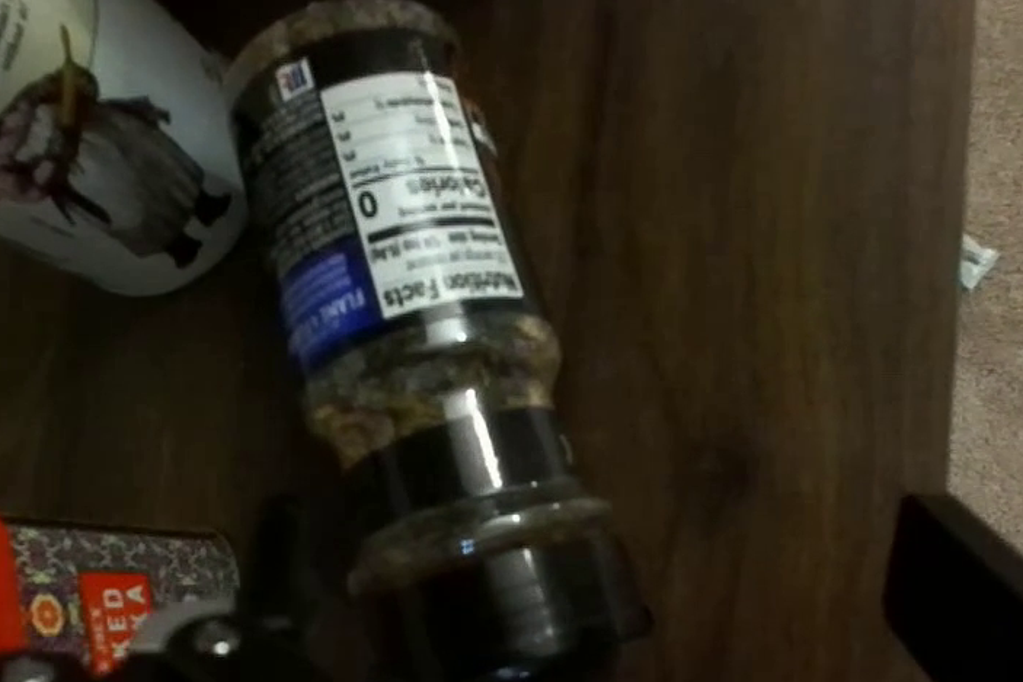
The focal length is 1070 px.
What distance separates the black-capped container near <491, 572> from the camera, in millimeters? It's about 180 mm away.
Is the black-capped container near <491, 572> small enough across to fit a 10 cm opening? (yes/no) yes
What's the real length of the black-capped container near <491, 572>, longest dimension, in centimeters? 13.1 cm or so.
